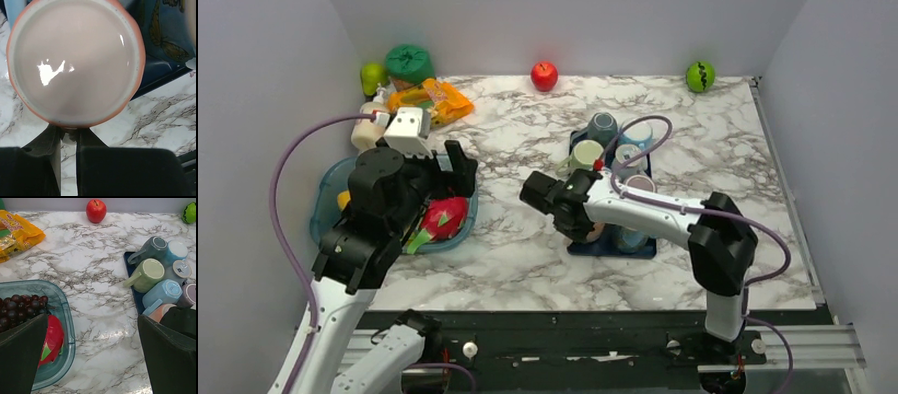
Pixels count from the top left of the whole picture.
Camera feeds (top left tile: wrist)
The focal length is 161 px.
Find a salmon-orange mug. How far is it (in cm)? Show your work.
Position in the image: (74, 61)
Opposite edges: (8, 64), (144, 64)
Span in the image = 144 - 8 = 136 px
Physical span ≈ 7.3 cm
Depth = focal length × physical span / span in the image = 161 × 7.3 / 136 = 8.6 cm
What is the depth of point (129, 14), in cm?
7.6
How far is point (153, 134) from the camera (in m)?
0.22
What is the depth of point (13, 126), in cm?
23.4
